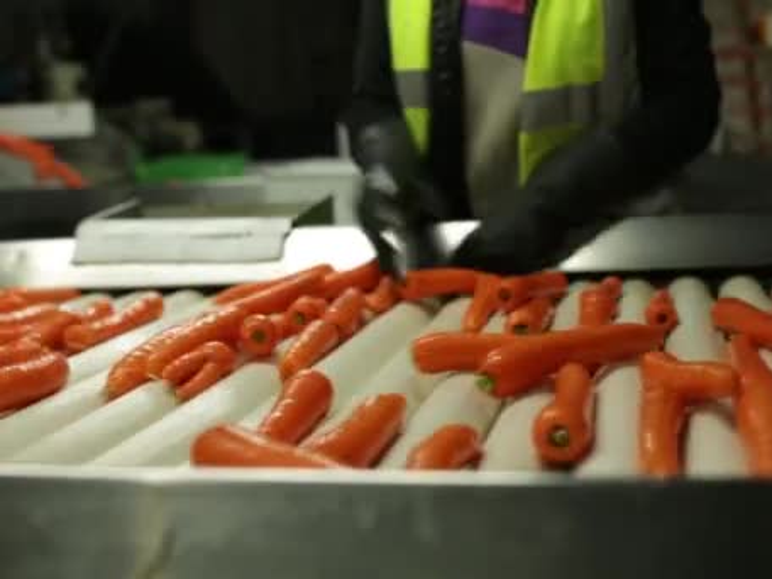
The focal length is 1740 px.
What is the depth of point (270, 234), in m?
2.15
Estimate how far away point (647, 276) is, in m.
2.04
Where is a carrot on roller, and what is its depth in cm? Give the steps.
Pixel: (562, 351)
Opposite edges: (481, 374), (661, 330)
Span in pixels = √((661 - 481)² + (374 - 330)²) = 185 px
Physical span ≈ 17.4 cm
Depth = focal length × physical span / span in pixels = 1740 × 17.4 / 185 = 163.7 cm
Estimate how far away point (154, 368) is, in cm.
171.0
